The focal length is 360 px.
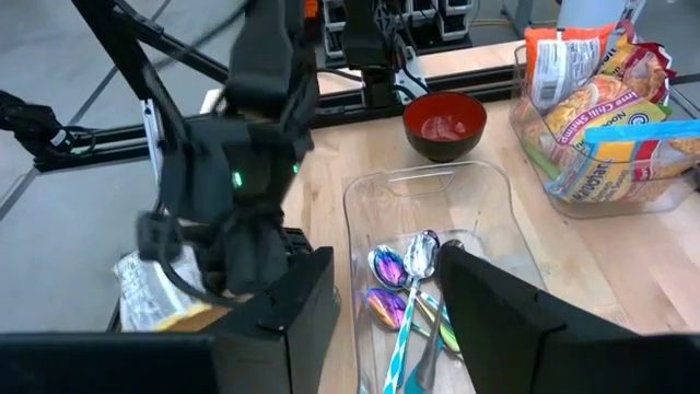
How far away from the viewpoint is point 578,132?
447 millimetres

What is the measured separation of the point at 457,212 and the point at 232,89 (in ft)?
1.034

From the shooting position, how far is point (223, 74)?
0.534 metres

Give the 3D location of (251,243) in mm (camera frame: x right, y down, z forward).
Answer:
(-82, 36, 288)

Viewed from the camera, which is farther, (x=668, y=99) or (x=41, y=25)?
(x=41, y=25)

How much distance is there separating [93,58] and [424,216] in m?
3.463

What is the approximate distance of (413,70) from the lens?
66.9cm

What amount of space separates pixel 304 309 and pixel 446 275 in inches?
1.86

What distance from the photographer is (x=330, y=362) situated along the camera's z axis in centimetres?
36.3

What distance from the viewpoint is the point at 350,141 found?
585 mm

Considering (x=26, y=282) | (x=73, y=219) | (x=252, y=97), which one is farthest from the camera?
(x=73, y=219)

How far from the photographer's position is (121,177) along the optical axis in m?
1.918

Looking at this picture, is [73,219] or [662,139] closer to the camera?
[662,139]

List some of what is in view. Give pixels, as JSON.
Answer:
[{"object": "clear tray", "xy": [366, 197]}]

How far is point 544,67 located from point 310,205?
376 mm

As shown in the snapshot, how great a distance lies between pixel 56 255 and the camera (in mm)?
1614

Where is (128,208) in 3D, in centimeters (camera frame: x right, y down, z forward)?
(-111.5, 4.5, 175.3)

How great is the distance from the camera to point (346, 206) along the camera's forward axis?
0.484 m
